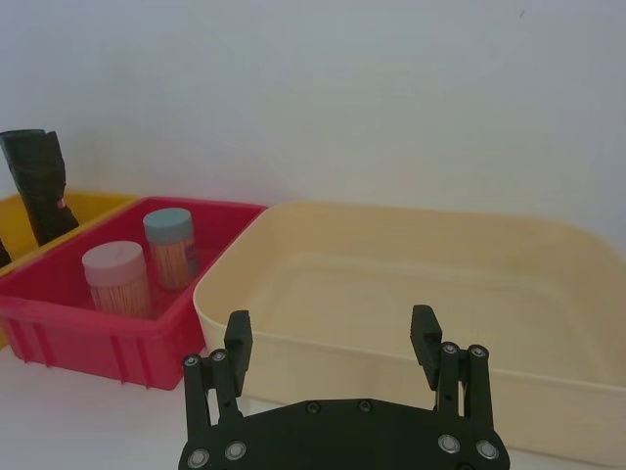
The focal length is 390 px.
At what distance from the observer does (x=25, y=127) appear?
552 mm

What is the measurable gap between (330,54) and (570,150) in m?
0.238

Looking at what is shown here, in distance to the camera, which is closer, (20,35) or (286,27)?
(286,27)

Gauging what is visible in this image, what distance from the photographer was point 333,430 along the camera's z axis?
10.7 centimetres

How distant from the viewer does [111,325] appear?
260 mm

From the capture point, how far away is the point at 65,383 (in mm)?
299

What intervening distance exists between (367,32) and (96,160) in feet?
1.345

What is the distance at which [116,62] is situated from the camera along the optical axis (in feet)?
1.507

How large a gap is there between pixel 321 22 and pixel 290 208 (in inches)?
7.50

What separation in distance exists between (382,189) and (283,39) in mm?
184

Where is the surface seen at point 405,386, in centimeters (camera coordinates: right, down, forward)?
(5.3, 8.3, 21.2)

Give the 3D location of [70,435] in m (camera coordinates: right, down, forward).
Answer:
(-0.164, 0.138, 0.263)

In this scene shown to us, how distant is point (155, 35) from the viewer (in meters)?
0.429

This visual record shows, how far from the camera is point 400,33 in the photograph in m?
0.344

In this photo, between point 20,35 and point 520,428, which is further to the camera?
point 20,35

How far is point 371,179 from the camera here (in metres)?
0.420

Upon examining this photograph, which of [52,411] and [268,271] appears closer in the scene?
[52,411]

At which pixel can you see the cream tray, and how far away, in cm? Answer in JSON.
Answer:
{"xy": [412, 264], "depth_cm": 41.5}
